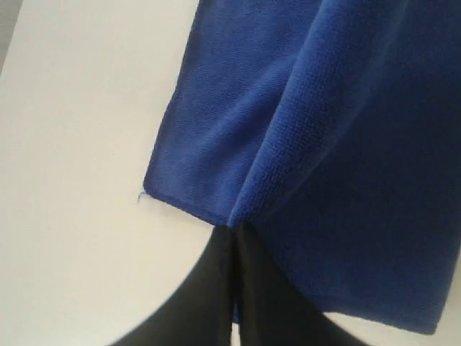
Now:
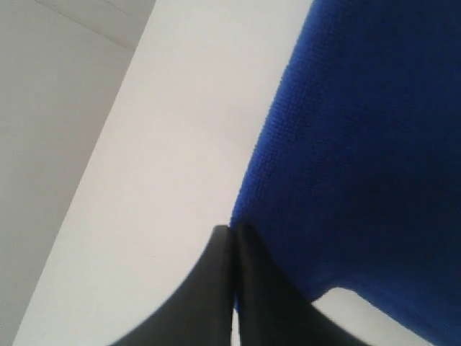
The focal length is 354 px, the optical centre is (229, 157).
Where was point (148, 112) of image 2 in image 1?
[28, 106]
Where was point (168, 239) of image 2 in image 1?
[58, 211]
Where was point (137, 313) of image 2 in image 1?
[38, 277]
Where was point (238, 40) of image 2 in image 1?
[99, 39]
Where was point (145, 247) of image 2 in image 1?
[39, 222]
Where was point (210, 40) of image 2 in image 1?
[77, 39]
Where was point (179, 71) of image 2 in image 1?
[53, 67]
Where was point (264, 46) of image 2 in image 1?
[120, 44]
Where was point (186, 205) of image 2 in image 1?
[71, 180]
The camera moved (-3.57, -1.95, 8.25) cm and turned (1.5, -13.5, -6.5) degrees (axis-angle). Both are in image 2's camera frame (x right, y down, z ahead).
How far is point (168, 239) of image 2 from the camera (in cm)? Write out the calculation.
Same point in image 1: (58, 211)
Lens distortion: small
Without the rotation = (58, 211) rotated by (-1.5, 13.5, 6.5) degrees = (146, 202)
Parallax in y = 202 − 239 = -37 px
Pixels from centre = 202 − 157 = 45 px
Depth = (focal length × move down − pixels from centre × move ahead) ÷ parallax = (354 × (-1.95) − 45 × 8.25) ÷ (-37) = (-690.3 − 371.25) ÷ (-37) = -1061.55 ÷ (-37) = 28.7 cm
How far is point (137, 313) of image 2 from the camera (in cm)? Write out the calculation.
Same point in image 1: (38, 277)
Lens distortion: small
Without the rotation = (38, 277) rotated by (-1.5, 13.5, 6.5) degrees = (123, 260)
Parallax in y = 260 − 313 = -53 px
Pixels from centre = 260 − 157 = 103 px
Depth = (focal length × move down − pixels from centre × move ahead) ÷ parallax = (354 × (-1.95) − 103 × 8.25) ÷ (-53) = (-690.3 − 849.75) ÷ (-53) = -1540.05 ÷ (-53) = 29.1 cm
